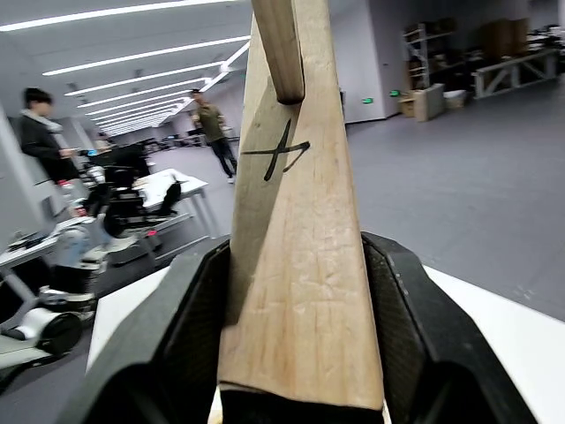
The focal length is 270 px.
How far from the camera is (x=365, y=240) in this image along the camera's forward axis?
3.33 inches

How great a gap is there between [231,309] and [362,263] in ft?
0.129

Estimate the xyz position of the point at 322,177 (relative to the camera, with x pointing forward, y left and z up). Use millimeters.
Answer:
(89, -10, 16)

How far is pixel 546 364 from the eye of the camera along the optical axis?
34.1 centimetres

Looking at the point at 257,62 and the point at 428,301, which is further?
the point at 257,62

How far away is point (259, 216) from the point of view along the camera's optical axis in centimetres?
8.7

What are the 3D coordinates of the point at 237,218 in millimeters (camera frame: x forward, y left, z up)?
(89, 19, 2)

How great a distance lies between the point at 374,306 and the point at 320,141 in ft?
0.189

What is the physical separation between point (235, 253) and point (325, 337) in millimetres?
36

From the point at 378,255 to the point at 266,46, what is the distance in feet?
0.247

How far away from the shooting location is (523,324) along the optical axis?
1.313ft

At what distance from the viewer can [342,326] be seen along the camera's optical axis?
0.223 feet

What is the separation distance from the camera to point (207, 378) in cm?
6.8

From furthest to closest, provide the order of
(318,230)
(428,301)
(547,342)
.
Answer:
(547,342), (318,230), (428,301)

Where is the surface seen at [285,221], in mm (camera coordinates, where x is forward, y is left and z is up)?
(85, 3, 1)

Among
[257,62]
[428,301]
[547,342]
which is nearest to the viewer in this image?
[428,301]

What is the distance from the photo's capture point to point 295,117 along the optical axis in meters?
0.101

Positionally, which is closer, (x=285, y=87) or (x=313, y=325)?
(x=313, y=325)

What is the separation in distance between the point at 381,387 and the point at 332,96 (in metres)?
0.096

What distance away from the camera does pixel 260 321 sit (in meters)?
0.073

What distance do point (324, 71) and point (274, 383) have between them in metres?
0.112

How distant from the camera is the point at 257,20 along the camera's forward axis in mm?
82
